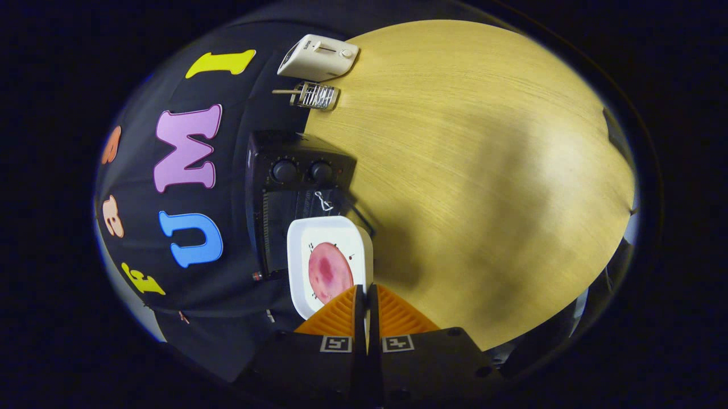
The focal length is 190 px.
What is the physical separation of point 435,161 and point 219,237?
2.870ft

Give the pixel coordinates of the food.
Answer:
[328,272]

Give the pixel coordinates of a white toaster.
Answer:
[318,57]

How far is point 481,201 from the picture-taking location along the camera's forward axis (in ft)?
0.644

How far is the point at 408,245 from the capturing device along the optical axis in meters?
0.294

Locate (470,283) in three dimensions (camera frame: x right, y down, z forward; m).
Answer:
(0.142, 0.116, 0.217)

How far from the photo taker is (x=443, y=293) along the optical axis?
0.250m

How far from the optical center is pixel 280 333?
0.063m

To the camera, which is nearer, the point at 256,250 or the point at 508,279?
the point at 508,279

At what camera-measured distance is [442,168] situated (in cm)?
23.0

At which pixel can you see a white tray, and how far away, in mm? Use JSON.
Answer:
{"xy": [298, 267], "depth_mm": 253}

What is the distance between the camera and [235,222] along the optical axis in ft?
2.132

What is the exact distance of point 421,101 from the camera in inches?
8.96

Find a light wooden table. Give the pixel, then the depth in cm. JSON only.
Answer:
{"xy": [483, 170], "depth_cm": 18.7}

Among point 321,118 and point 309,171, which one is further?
point 321,118

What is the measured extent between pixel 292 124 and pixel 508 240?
0.750 m

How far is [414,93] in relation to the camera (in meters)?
0.231

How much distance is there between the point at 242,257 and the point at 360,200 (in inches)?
29.90

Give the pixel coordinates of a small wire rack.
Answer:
(315, 95)

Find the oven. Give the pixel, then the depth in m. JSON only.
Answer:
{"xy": [296, 182], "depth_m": 0.288}

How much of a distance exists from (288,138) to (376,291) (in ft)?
1.245

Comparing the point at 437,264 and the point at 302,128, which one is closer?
the point at 437,264

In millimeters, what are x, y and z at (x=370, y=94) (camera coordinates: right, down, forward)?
(3, -267, 300)
